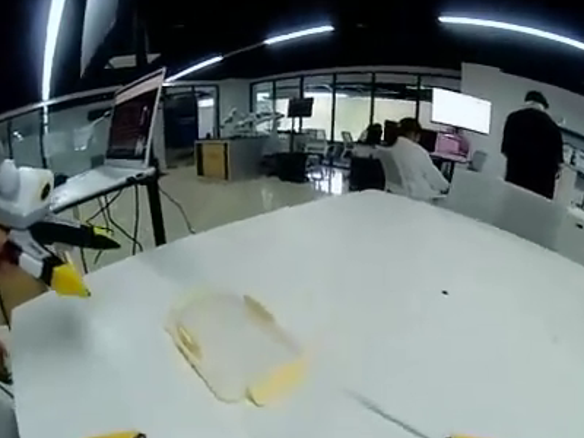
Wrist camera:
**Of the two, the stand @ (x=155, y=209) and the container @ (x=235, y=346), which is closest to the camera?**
container

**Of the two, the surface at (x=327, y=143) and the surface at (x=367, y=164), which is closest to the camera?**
surface at (x=367, y=164)

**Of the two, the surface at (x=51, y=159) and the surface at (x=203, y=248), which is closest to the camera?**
surface at (x=203, y=248)

